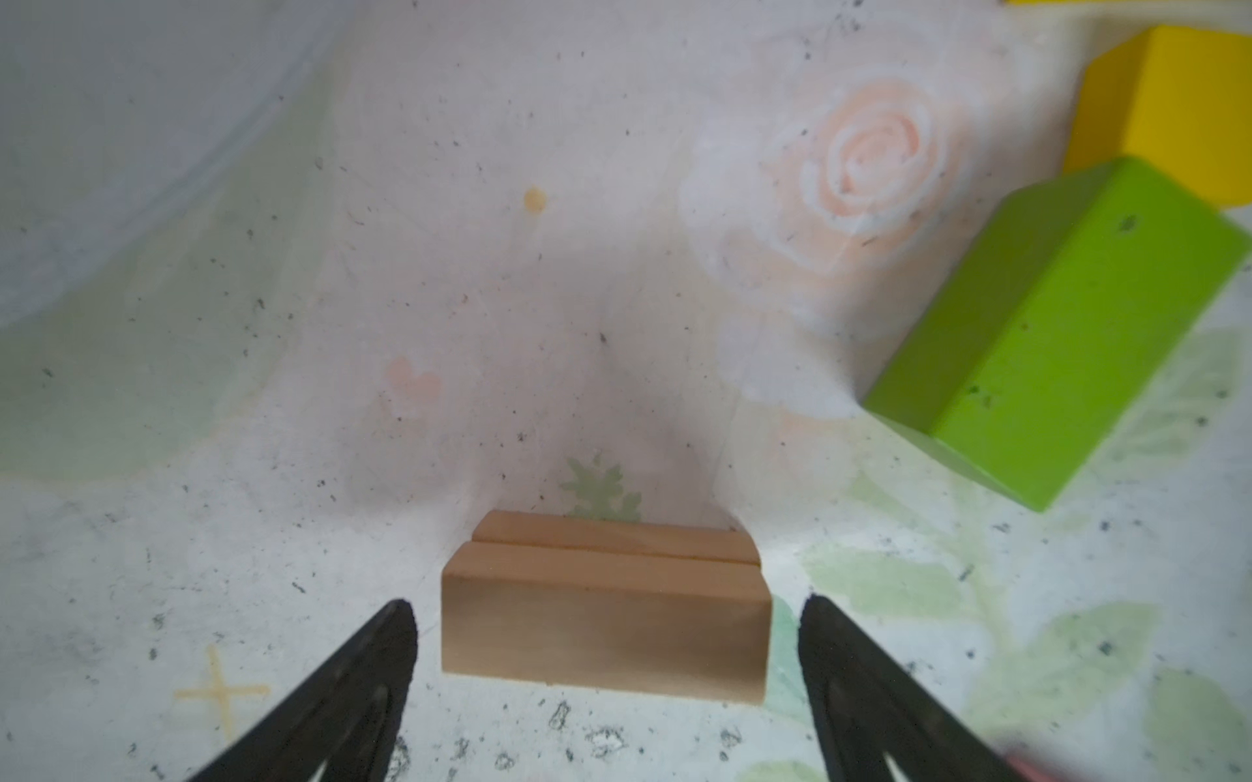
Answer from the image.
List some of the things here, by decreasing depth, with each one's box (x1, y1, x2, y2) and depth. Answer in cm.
- brown block: [472, 510, 760, 567]; 12.1 cm
- brown block: [441, 514, 771, 703]; 9.6 cm
- green block: [863, 157, 1252, 511]; 8.4 cm

